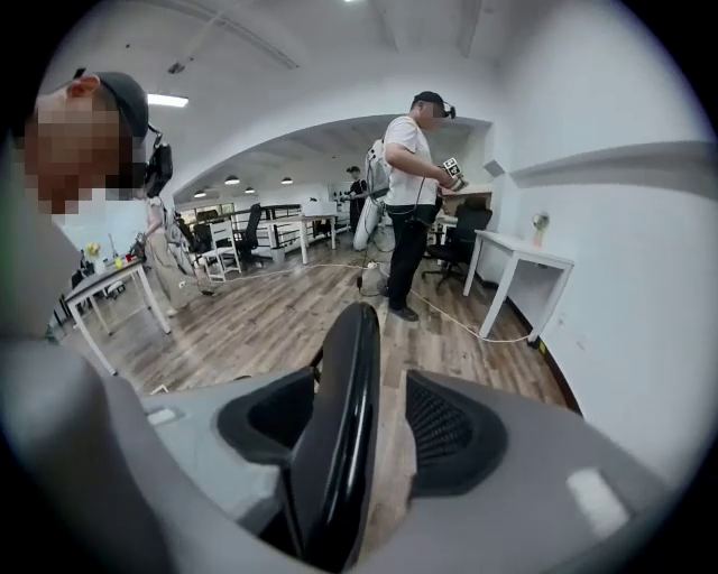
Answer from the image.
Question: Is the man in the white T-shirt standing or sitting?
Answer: He is standing.

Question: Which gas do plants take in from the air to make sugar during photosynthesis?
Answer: Carbon dioxide

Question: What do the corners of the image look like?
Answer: The corners are black, as in a photo taken through a fisheye lens.

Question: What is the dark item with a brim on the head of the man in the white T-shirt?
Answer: A black cap

Question: The person @ (416, 192) — depth (centimetres)? Leave out the unit.
Answer: 102.9

